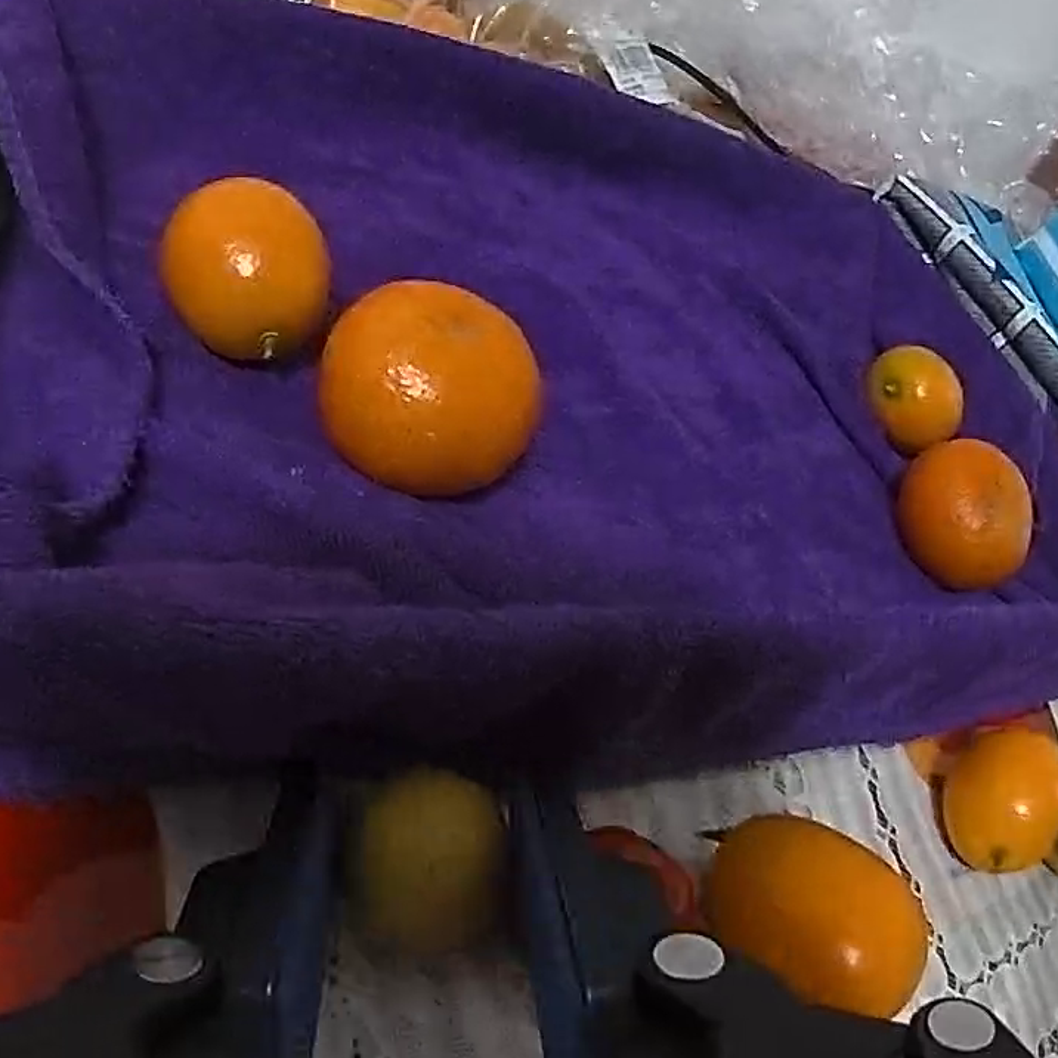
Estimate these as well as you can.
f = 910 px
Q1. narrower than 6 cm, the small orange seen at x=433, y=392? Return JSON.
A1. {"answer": true}

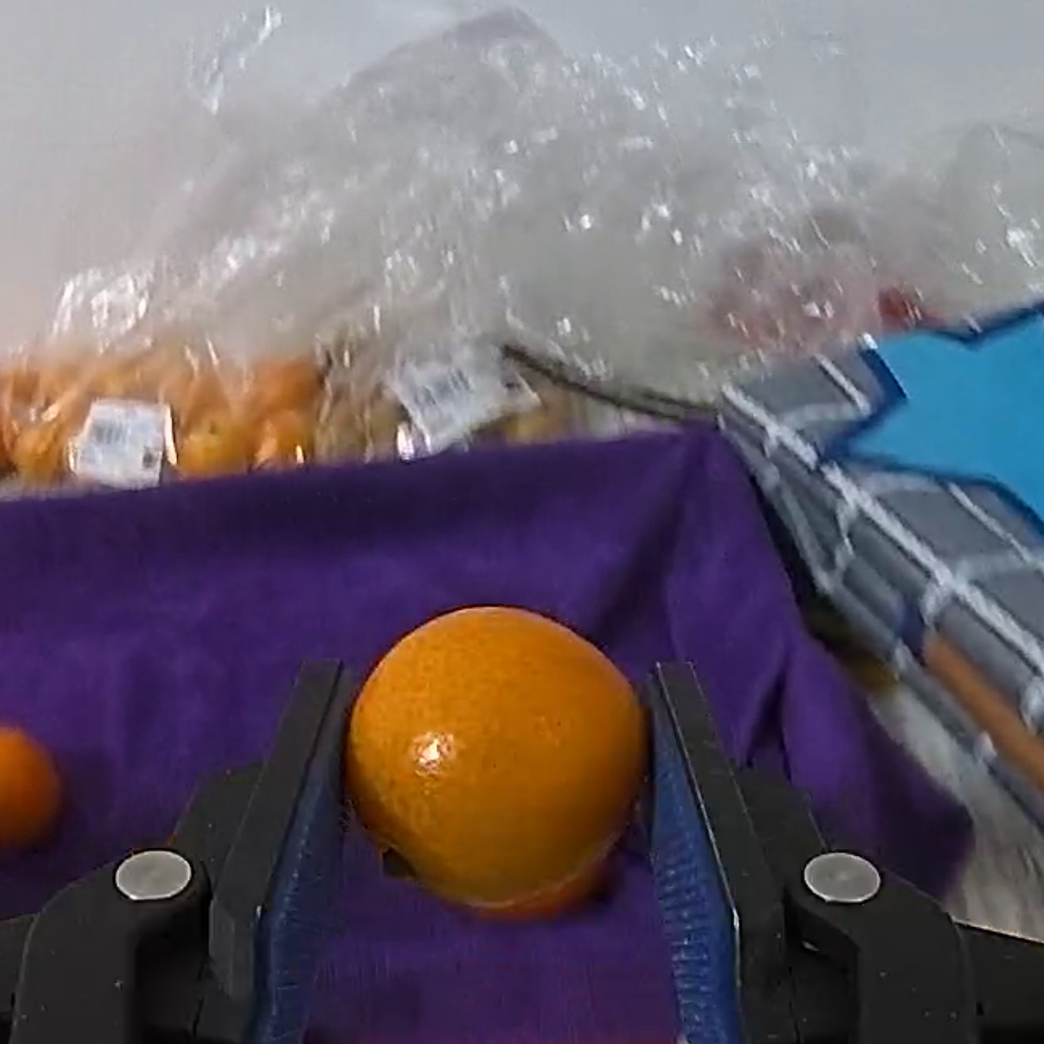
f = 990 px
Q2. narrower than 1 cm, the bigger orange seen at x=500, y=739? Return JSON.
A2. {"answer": false}

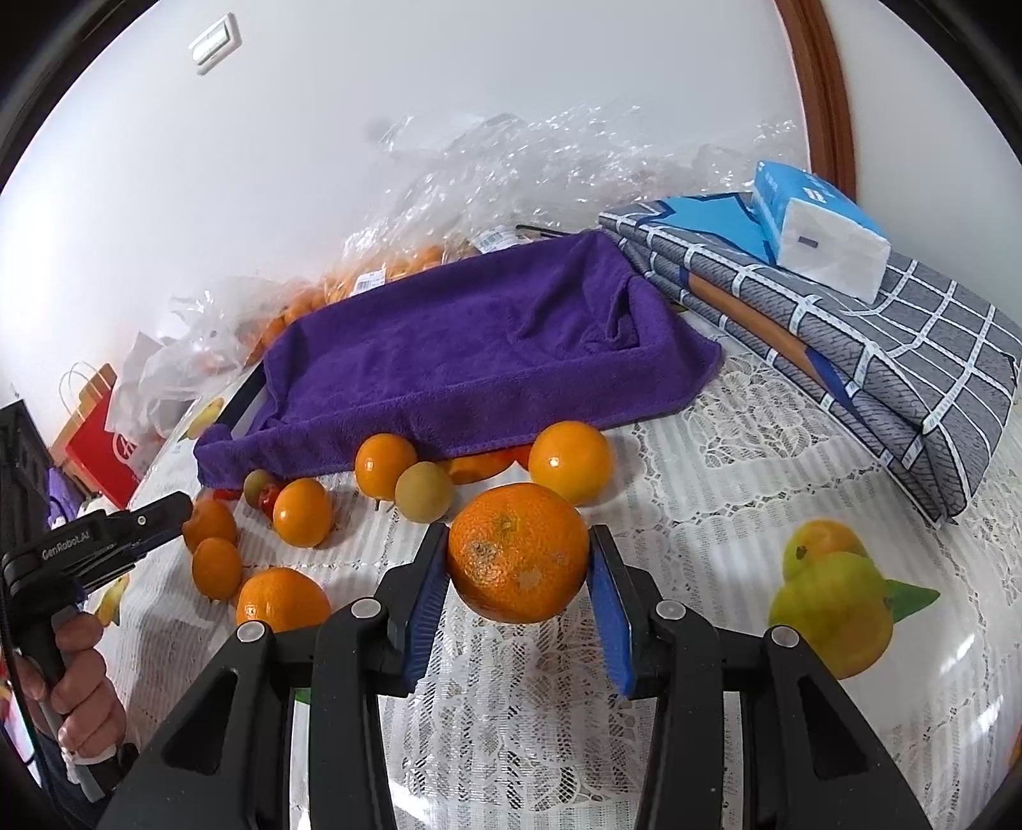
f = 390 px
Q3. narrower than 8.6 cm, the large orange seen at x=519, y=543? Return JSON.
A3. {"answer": true}

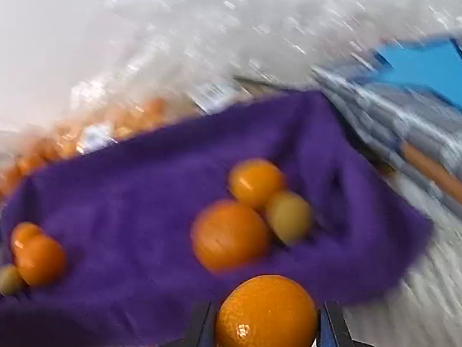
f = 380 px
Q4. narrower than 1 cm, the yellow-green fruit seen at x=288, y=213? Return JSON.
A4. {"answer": false}

